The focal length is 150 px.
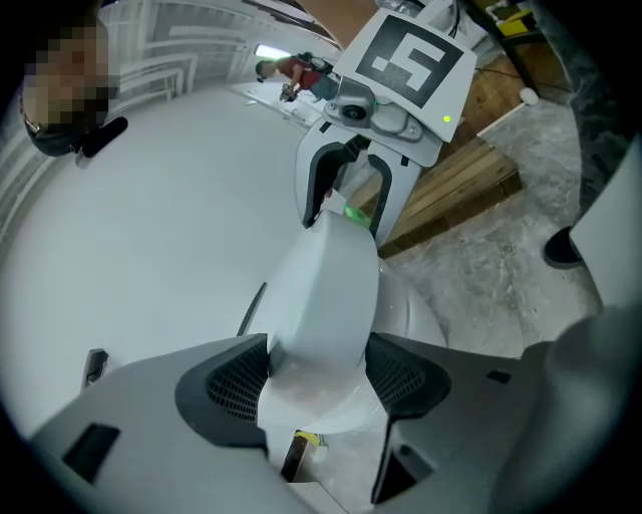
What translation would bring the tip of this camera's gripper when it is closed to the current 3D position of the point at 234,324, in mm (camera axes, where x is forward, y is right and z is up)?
(494, -401, -250)

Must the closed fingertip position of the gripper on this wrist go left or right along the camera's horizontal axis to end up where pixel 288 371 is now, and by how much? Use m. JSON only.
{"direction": "left", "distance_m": 0.028}

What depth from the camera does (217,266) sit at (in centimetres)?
65.3

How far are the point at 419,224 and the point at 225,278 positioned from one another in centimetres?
93.4

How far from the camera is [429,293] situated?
516 mm

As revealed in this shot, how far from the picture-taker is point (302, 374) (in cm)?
8.0

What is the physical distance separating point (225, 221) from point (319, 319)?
2.881 ft

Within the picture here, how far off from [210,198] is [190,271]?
0.448 m

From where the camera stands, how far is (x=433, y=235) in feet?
1.973

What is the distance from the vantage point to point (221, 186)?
2.622 ft

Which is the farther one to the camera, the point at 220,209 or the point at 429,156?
the point at 220,209

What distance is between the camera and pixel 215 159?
2.742 feet

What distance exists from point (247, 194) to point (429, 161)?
1.014 meters

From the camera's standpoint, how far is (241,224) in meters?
0.790

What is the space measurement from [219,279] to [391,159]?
0.780m

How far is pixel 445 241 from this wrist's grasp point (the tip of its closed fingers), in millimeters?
693

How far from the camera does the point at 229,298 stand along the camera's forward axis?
63.3 centimetres

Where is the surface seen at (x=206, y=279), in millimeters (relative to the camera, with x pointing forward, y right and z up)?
(607, -534, -100)

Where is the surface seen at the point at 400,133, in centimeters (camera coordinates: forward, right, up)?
(9.1, 6.3, 9.9)

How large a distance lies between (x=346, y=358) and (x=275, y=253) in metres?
0.805

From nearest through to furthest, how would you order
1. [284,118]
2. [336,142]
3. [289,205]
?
[336,142]
[289,205]
[284,118]

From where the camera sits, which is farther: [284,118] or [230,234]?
[284,118]

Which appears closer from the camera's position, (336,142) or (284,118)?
(336,142)

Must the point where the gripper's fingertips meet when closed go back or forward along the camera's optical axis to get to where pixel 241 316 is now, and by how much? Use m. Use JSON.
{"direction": "forward", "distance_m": 0.520}

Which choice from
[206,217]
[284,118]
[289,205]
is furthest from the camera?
[284,118]

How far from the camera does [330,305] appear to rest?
87 mm

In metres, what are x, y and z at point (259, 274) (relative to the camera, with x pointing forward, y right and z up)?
(0.748, -0.316, -0.084)
